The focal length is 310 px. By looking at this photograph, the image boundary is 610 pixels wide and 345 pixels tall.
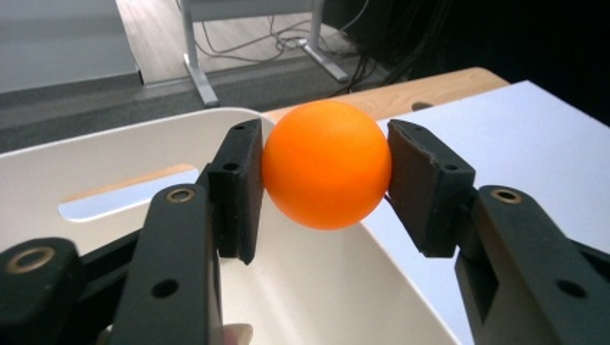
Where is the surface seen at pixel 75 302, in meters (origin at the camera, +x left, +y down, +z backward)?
(0.044, 0.025, -0.059)

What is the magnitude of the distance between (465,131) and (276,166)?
443 mm

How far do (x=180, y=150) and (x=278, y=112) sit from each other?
0.951ft

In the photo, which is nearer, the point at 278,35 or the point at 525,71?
the point at 525,71

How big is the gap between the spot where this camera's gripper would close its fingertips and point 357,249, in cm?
6.8

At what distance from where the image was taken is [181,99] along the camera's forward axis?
1568 mm

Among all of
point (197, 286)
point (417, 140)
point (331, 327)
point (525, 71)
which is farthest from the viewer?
point (525, 71)

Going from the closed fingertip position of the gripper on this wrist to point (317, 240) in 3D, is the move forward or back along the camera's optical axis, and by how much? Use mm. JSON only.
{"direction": "forward", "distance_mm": 86}

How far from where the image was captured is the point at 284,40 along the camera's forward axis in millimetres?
2188

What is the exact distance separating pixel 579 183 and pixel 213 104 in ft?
4.67

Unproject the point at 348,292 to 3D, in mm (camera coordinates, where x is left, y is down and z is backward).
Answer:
(-25, 68, -176)

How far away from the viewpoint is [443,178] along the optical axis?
0.257ft

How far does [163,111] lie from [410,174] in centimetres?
159.4

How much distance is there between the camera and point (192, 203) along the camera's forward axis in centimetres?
7.2

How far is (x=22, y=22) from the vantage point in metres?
1.27

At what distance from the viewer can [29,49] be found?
133.1 centimetres

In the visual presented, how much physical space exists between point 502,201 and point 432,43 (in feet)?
5.51

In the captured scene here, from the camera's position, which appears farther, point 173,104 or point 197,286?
point 173,104

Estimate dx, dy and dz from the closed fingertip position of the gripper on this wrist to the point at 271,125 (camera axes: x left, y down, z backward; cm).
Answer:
(2.5, -2.4, -8.2)

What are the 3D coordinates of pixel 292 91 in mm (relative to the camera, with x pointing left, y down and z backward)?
(67, -458, -1754)

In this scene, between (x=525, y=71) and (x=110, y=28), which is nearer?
(x=525, y=71)

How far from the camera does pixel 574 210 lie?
379mm

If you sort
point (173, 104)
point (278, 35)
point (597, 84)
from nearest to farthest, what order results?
1. point (597, 84)
2. point (173, 104)
3. point (278, 35)

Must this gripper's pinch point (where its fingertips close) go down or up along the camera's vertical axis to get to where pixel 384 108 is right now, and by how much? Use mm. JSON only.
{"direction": "up", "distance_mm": 104}

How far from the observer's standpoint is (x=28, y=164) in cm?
15.7

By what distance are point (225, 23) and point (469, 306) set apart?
2.56 m

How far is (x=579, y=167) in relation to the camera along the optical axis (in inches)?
17.32
